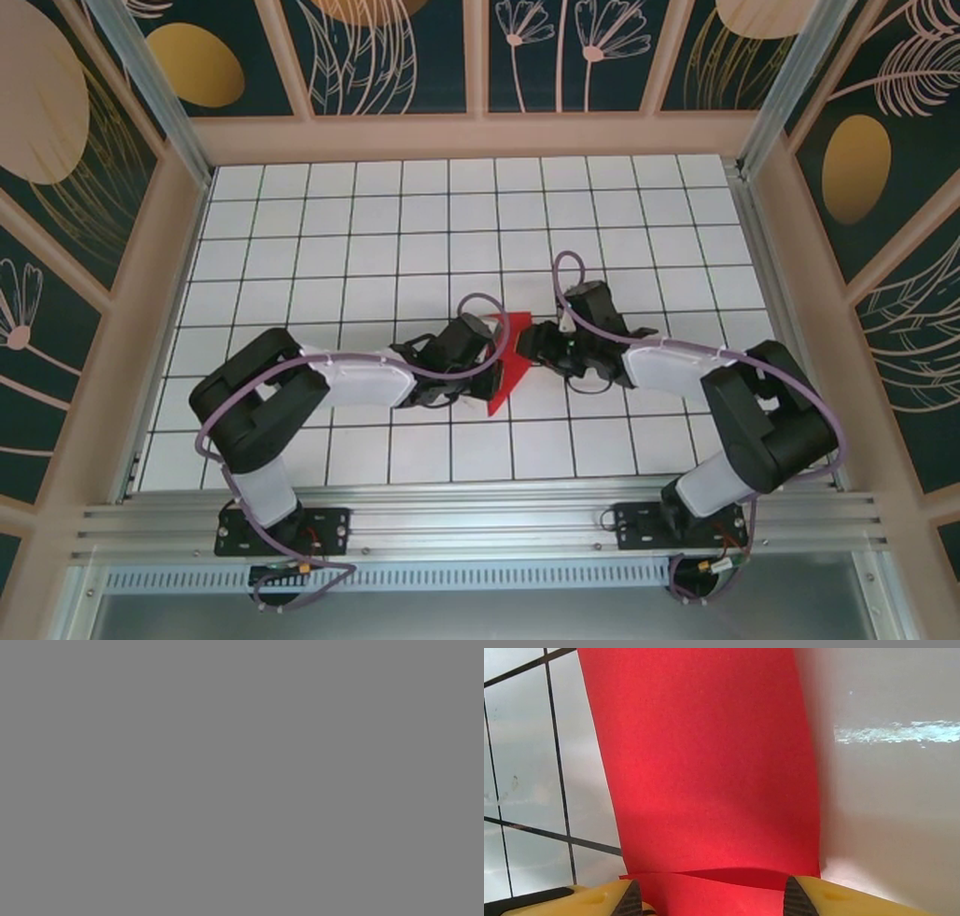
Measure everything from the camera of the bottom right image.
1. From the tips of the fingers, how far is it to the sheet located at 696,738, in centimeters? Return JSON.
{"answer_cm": 5.5}
